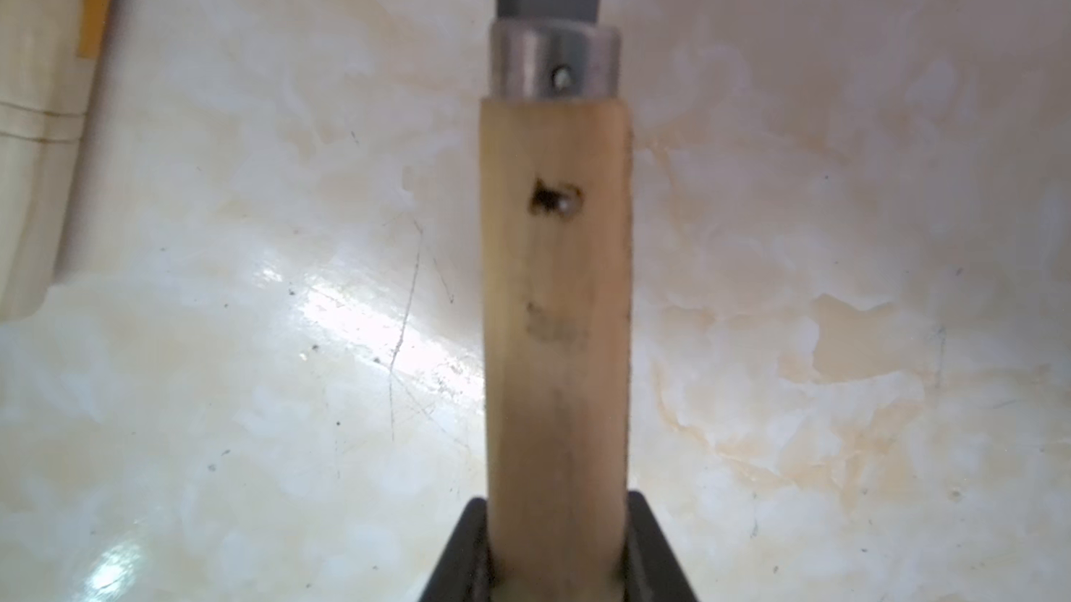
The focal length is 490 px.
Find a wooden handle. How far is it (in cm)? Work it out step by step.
Position in the image: (569, 325)
Endpoints: (486, 399), (627, 398)
Span in pixels = √((627 − 486)² + (399 − 398)²) = 141 px
Actual span ≈ 2.1 cm
Depth = focal length × actual span ÷ span in pixels = 490 × 2.1 ÷ 141 = 7.3 cm
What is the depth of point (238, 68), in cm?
12.6
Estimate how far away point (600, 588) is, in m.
0.077
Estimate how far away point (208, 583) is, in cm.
15.1
